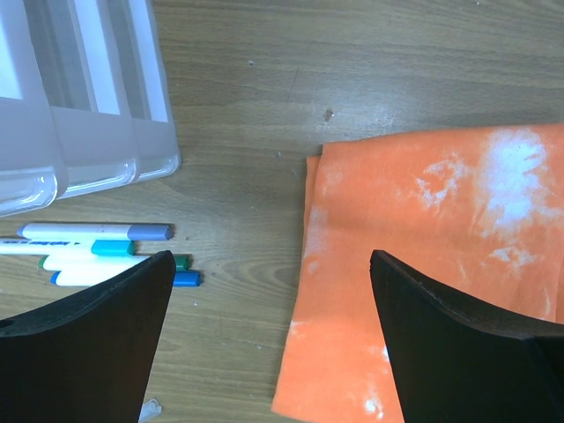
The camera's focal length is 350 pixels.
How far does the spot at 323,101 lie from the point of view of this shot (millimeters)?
~250 millimeters

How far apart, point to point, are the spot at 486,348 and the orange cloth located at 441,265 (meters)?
~0.189 meters

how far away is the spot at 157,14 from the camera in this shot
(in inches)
~9.7 inches

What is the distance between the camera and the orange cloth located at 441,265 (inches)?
~9.3 inches

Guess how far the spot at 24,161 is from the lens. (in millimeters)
~116 millimeters

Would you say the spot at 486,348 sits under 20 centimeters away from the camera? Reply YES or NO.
YES

